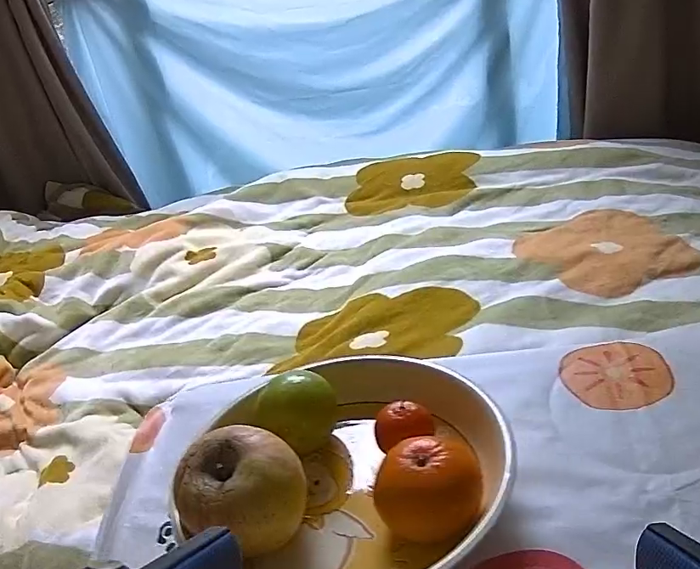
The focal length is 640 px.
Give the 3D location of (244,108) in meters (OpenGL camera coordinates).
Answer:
(-0.287, 0.472, -1.633)

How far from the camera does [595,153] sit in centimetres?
121.5

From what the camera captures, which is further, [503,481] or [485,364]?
[485,364]

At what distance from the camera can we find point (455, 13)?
4.944 feet

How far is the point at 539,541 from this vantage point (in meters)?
0.302

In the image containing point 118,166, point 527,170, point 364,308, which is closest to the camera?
point 364,308

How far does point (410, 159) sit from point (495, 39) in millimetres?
476

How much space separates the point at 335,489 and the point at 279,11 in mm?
1435

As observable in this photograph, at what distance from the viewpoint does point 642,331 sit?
0.738 metres

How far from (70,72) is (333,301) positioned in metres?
1.104

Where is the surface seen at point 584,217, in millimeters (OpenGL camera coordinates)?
(391, 122, -1022)

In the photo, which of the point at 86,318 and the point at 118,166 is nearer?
the point at 86,318

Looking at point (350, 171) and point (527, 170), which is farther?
point (350, 171)

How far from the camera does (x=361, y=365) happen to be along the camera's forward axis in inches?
16.39

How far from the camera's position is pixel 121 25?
153.1 cm

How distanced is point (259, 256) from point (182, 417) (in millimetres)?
673

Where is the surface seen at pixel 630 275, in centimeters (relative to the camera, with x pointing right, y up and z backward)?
(40.0, 2.2, -84.9)

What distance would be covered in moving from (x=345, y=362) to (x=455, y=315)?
42.7 cm

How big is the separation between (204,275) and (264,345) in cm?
26.3

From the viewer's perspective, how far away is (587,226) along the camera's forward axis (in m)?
0.998

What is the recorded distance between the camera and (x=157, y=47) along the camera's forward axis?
1561 millimetres

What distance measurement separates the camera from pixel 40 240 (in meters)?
1.313

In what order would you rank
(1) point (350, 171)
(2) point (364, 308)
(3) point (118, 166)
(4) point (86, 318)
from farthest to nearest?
(3) point (118, 166) → (1) point (350, 171) → (4) point (86, 318) → (2) point (364, 308)
